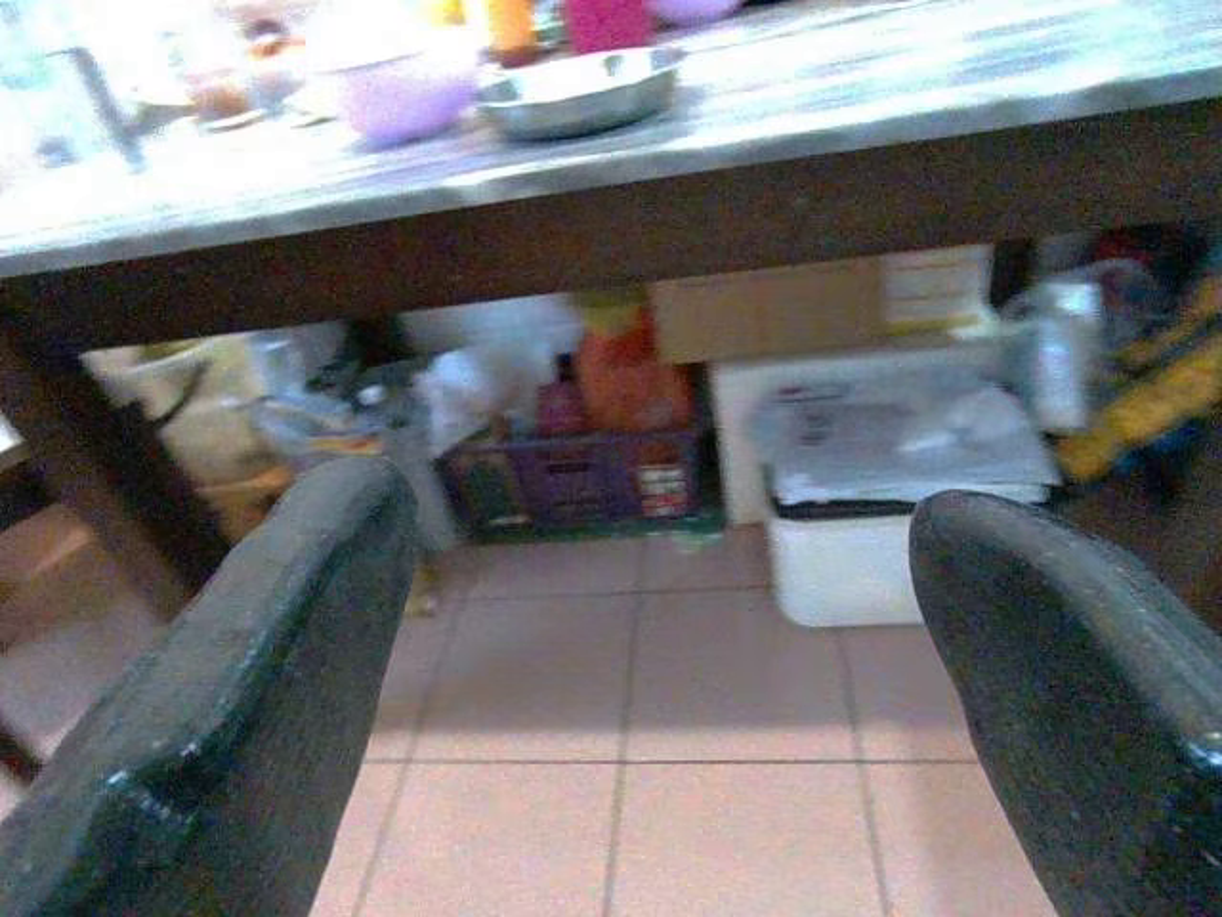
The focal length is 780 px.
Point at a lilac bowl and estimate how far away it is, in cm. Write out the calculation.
Location: (409, 96)
Edges: (342, 118), (475, 66)
Size in the image = sqrt((475 - 342)**2 + (118 - 66)**2) = 143 px
Physical size ~ 10.8 cm
Distance = focal length * physical size / size in the image = 780 * 10.8 / 143 = 58.9 cm
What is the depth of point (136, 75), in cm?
106.2
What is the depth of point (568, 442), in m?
1.157
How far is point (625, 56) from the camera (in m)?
0.578
